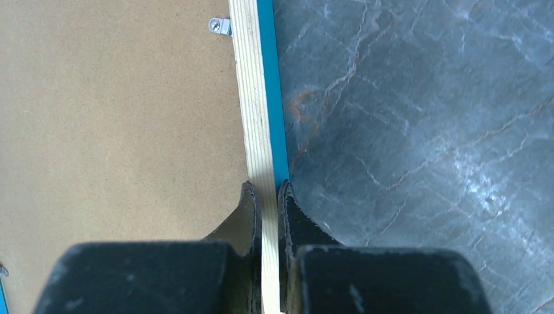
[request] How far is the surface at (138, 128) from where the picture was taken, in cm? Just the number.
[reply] 18.9
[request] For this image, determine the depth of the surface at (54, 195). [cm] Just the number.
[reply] 24.3
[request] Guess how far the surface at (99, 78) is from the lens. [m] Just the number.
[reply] 0.196
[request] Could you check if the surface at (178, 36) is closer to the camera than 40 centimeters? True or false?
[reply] True
